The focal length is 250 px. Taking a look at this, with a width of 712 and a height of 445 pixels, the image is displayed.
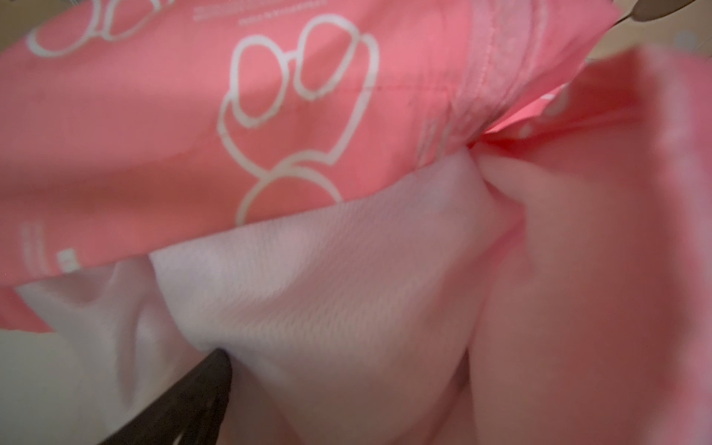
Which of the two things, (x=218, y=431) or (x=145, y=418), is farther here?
(x=218, y=431)

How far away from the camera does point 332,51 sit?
0.07m

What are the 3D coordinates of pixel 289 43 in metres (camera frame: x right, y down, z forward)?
(-0.018, -0.046, 0.068)

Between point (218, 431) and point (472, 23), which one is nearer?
point (472, 23)

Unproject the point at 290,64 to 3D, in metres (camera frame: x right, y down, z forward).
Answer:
(-0.018, -0.040, 0.068)

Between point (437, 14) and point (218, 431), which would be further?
point (218, 431)

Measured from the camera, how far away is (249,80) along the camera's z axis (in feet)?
0.22

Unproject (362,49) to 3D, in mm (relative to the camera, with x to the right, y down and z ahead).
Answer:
(2, -42, 65)

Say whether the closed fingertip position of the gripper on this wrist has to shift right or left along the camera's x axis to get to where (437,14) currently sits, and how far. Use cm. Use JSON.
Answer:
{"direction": "right", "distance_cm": 2.2}

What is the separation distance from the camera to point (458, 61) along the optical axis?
2.51 inches

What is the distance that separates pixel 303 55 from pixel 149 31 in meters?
0.04

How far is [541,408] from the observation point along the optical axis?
0.218 feet

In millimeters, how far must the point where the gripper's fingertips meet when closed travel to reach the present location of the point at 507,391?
51

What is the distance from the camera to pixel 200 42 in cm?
6.9

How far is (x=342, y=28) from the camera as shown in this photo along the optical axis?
6.5 cm

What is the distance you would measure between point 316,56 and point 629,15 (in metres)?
0.56

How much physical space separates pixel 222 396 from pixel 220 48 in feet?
0.35

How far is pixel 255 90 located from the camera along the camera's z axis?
0.07 meters

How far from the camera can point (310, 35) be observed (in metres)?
0.07

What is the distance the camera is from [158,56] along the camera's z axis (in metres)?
0.07

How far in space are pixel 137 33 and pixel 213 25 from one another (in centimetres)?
2.2

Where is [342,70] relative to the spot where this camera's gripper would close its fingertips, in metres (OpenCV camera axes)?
(-0.003, -0.088, -0.028)
